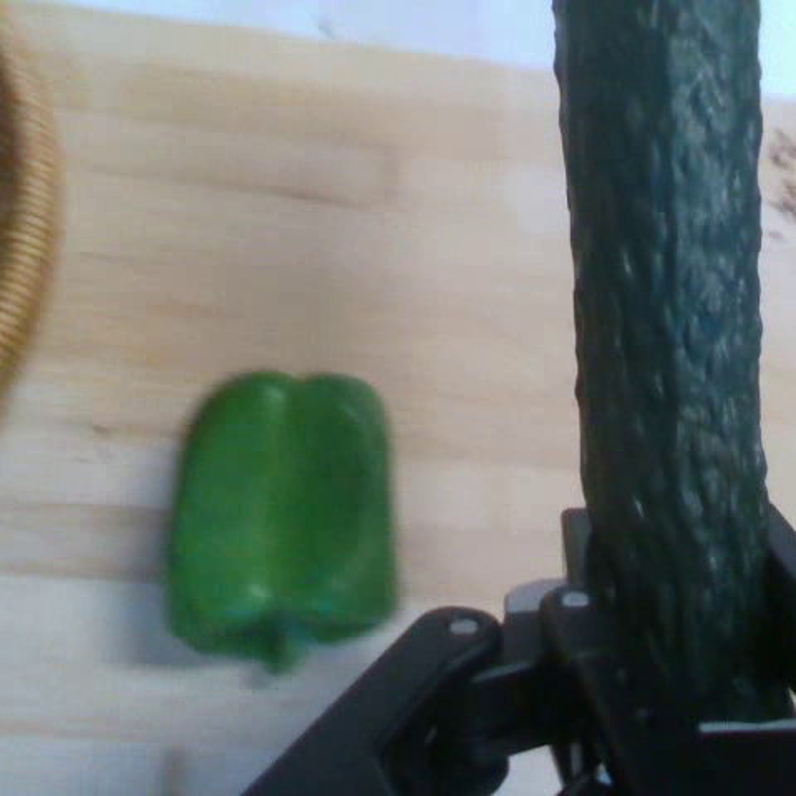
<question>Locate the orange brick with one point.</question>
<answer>Not found.</answer>
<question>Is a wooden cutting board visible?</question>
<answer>Yes.</answer>
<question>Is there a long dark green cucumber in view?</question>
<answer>Yes.</answer>
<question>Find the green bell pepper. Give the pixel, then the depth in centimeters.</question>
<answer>[286, 508], 27.5 cm</answer>
